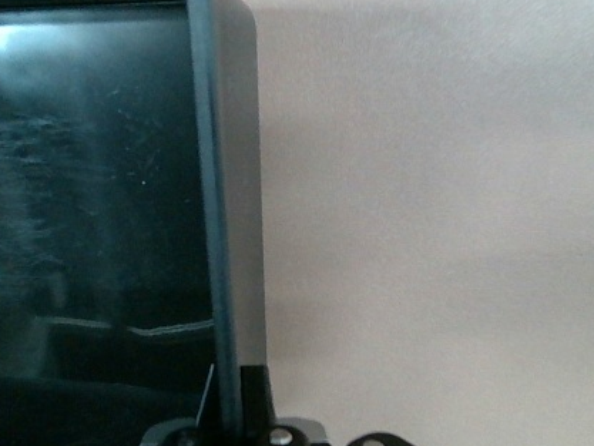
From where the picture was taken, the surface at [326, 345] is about 27 cm away.
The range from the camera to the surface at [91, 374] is 26 cm.
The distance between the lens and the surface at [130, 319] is 25 cm.
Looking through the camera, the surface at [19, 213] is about 24 cm away.
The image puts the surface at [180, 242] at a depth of 24 cm.
